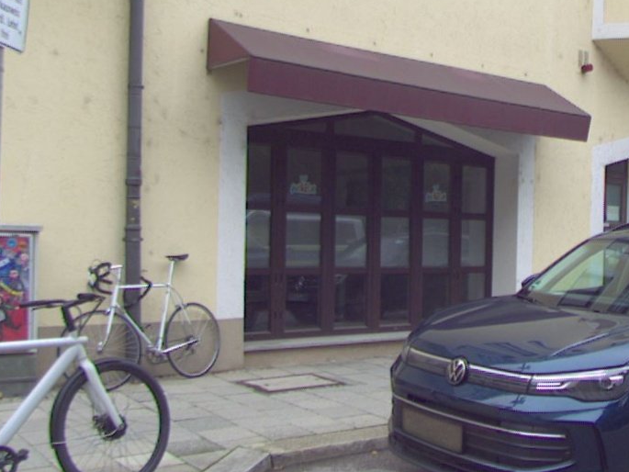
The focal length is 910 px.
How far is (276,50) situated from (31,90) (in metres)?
2.11

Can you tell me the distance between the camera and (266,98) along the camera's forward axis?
9.27 metres

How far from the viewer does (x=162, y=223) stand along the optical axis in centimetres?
863

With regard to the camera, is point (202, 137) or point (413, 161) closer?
point (202, 137)

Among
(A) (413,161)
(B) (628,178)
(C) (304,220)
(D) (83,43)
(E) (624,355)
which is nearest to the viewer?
(E) (624,355)

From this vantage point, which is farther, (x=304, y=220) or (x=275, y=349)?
(x=304, y=220)

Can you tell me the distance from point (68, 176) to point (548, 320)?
4.71 metres

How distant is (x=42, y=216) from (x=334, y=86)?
2.84 m

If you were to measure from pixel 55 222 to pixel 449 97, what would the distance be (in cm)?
414

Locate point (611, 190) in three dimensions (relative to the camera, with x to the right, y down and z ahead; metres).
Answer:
(4.50, -0.67, 13.39)

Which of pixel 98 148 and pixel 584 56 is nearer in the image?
pixel 98 148

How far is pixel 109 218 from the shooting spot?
27.4ft

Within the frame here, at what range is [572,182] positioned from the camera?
39.4 ft

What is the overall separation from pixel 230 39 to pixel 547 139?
4.95m

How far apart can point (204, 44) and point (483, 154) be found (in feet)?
14.1

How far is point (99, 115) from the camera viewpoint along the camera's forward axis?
326 inches

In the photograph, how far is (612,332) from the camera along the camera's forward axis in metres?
4.72

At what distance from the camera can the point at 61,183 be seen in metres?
8.13

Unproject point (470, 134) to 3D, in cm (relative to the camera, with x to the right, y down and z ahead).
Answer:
(195, -121, 1120)

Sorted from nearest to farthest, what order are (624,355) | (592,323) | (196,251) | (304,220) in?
(624,355)
(592,323)
(196,251)
(304,220)

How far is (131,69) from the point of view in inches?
328

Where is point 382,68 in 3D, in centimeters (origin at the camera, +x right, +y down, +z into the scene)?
(72, -166, 936)

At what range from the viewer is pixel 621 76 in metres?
12.5
